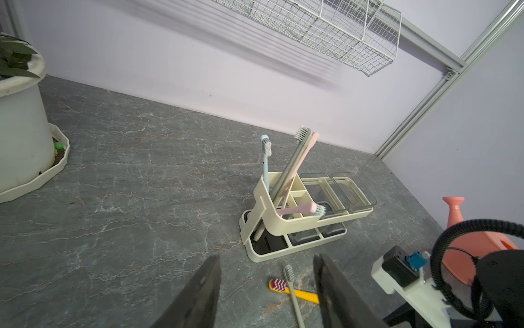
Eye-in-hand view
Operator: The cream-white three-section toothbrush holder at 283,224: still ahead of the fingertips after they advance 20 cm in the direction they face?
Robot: no
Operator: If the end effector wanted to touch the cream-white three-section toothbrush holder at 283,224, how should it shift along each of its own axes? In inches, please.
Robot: 1.0 to the right; 3.3 down; 4.5 forward
